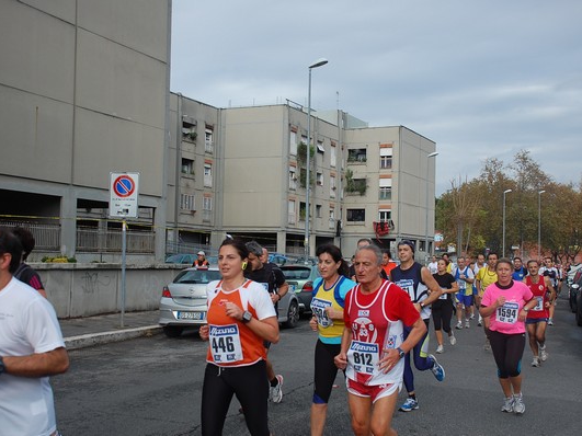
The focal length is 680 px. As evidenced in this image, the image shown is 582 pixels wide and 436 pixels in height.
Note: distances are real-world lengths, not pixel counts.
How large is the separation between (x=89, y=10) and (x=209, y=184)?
95.1 ft

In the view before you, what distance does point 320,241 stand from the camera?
5932 cm

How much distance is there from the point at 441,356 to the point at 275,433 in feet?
21.2

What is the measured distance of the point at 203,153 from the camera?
50.4m

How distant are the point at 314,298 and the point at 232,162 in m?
47.2

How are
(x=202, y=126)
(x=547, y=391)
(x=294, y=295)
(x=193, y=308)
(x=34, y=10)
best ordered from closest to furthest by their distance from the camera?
(x=547, y=391), (x=193, y=308), (x=294, y=295), (x=34, y=10), (x=202, y=126)

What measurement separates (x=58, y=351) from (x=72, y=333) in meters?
10.9

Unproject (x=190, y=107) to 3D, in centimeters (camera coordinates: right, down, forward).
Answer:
(-724, -791, 4869)

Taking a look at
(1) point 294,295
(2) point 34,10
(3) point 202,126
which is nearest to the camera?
(1) point 294,295

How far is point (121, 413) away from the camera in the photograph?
740 centimetres

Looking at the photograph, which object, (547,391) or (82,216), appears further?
(82,216)

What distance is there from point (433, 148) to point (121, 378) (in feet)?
202

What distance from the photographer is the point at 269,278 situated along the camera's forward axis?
8679 millimetres

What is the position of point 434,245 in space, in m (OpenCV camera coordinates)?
(15.02, 2.92, 71.06)

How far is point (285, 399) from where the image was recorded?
821cm

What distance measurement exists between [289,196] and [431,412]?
45.5m

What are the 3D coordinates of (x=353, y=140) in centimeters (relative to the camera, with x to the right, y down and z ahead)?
(565, -699, 6140)

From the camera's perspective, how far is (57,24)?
71.8ft

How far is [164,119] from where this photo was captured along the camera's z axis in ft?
85.4

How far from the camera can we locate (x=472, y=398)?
8.60 m

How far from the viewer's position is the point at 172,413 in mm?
7393

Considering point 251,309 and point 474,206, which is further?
point 474,206

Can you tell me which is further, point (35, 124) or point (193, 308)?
point (35, 124)
